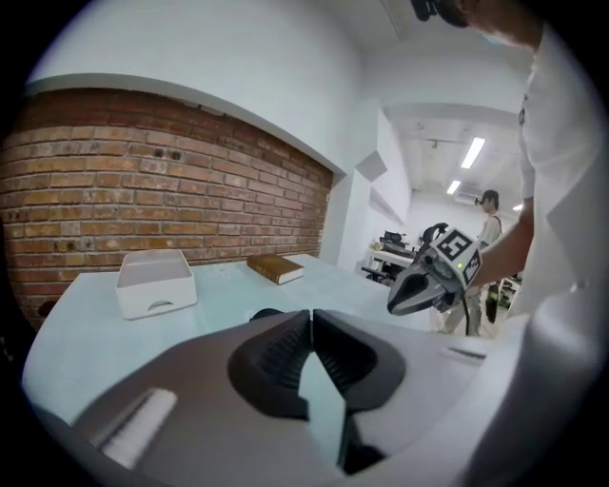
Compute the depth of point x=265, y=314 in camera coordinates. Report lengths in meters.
Approximately 0.297 meters.
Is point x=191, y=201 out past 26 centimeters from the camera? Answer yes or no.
yes
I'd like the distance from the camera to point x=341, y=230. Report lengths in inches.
It's 44.3 inches away.
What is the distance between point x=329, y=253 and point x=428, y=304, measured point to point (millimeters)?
My estimate is 1007 millimeters.
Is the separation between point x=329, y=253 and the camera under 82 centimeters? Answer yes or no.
no
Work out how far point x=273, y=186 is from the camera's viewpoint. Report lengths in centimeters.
77.0 centimeters or so.
